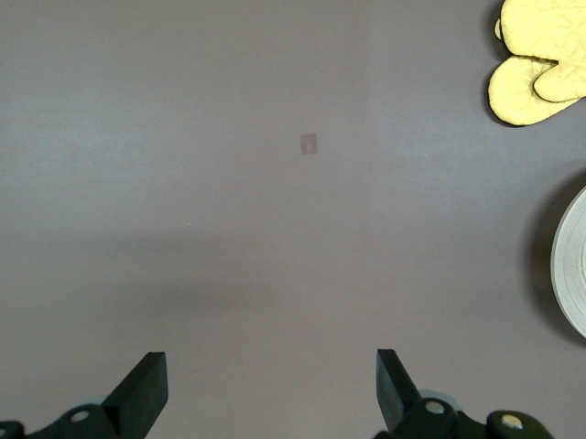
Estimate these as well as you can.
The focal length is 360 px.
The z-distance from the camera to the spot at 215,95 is 0.530 m.
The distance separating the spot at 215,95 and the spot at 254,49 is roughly 0.088 m.
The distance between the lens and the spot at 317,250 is 0.543 m.
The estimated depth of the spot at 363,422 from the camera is 0.566 m.
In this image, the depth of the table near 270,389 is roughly 0.567 m.
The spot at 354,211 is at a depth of 0.536 m.
